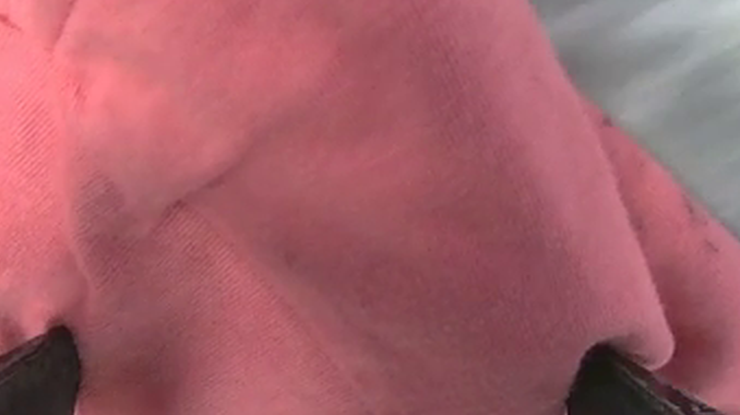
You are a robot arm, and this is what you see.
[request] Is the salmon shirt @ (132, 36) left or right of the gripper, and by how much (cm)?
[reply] left by 2.6 centimetres
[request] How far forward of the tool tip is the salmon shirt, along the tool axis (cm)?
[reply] 1.8 centimetres
